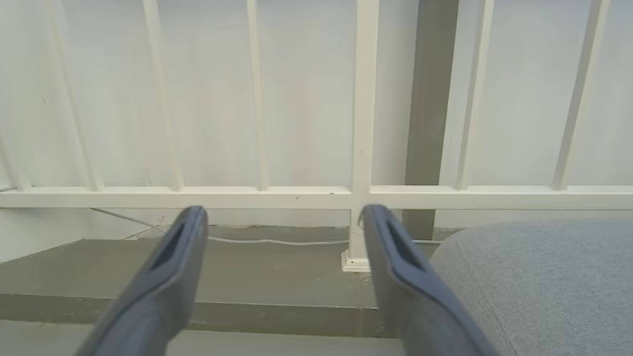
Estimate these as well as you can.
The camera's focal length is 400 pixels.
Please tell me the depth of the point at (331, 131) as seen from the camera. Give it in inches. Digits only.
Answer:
40.3
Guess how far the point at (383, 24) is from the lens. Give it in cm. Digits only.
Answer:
93.2
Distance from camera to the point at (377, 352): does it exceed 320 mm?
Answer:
yes
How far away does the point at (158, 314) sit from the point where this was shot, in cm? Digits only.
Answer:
7.6
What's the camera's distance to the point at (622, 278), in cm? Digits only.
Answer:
40.0
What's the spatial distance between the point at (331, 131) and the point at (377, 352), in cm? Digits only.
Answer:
53.0
